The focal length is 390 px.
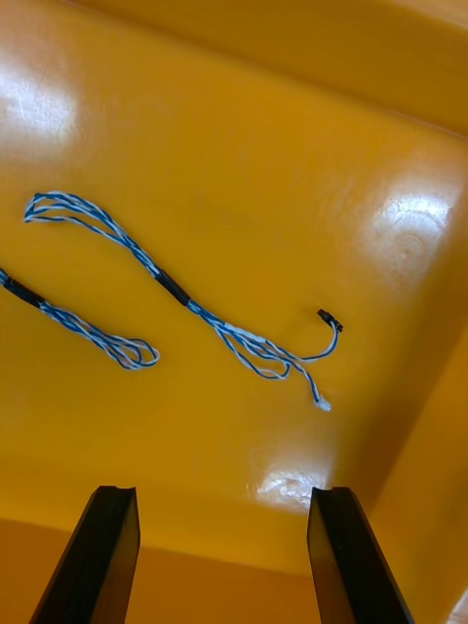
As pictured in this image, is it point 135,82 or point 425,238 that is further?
point 425,238

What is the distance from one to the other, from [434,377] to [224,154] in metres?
0.16

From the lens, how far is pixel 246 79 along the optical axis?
0.16 metres

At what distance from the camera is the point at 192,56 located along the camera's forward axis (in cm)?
15.7

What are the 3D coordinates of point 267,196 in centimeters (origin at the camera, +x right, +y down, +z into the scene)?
(1.9, -5.2, 17.4)

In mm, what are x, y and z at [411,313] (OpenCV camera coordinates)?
(94, 1, 193)

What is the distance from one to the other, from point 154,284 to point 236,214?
0.05 metres

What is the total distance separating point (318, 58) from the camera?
0.480 ft

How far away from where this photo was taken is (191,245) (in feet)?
0.59

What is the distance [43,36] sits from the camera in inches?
6.05

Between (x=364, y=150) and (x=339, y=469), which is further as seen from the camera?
(x=339, y=469)

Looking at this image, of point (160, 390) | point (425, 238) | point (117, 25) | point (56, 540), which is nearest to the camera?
point (117, 25)

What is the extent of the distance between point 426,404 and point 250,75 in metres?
0.19

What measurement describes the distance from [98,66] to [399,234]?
151mm

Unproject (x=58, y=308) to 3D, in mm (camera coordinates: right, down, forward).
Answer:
(-81, -2, 186)

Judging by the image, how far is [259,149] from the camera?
0.17m

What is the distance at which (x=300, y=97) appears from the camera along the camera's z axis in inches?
6.39

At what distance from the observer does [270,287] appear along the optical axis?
0.19 meters

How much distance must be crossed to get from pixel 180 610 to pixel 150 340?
152 millimetres

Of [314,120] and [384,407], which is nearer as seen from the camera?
[314,120]

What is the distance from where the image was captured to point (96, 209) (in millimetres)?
173

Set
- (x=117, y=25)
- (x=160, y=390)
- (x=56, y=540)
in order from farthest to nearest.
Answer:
(x=56, y=540) → (x=160, y=390) → (x=117, y=25)

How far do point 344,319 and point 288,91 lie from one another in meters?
0.11
